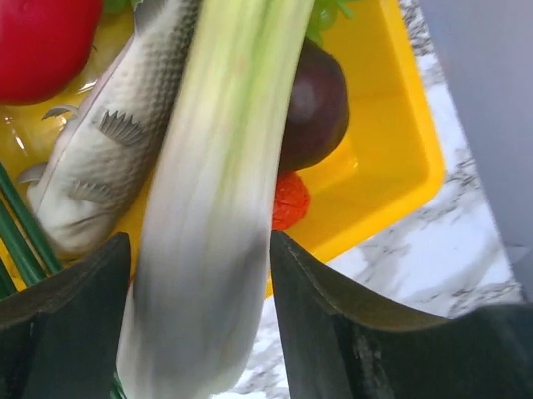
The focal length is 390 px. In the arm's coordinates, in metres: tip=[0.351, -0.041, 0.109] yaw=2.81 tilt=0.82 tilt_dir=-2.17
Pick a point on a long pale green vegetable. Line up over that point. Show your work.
Long pale green vegetable: pixel (195, 299)
Spot straight below the gripper: (200, 241)
Offset right in the image ≈ -0.006 m
Offset up in the image ≈ -0.016 m
Image right, in the arm's axes = (cos(yaw), sin(yaw)) = (cos(2.81), sin(2.81)) = (-0.946, 0.326)
Image up, in the arm's axes = (-sin(yaw), cos(yaw)) = (-0.326, -0.946)
Move = offset right · image right + offset up · image up = -0.006 · (-0.946, 0.326) + (-0.016) · (-0.326, -0.946) = (0.011, 0.013) m
Target = tip + move = (0.351, -0.041) + (0.011, 0.013) = (0.362, -0.028) m
Length of the move = √(0.011² + 0.013²) = 0.017 m
Lined up already (within 0.02 m)? 0.017 < 0.02, so yes
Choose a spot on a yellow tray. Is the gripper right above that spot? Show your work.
Yellow tray: pixel (385, 170)
Spot straight below the gripper: (200, 241)
Offset right in the image ≈ 0.134 m
Offset up in the image ≈ 0.022 m
Image right, in the arm's axes = (cos(yaw), sin(yaw)) = (cos(2.81), sin(2.81)) = (-0.946, 0.326)
Image up, in the arm's axes = (-sin(yaw), cos(yaw)) = (-0.326, -0.946)
Move = offset right · image right + offset up · image up = 0.134 · (-0.946, 0.326) + 0.022 · (-0.326, -0.946) = (-0.134, 0.023) m
Target = tip + move = (0.351, -0.041) + (-0.134, 0.023) = (0.217, -0.018) m
Length of the move = √((-0.134)² + 0.023²) = 0.136 m
Lined up (within 0.02 m)? 0.136 ≥ 0.02, so no
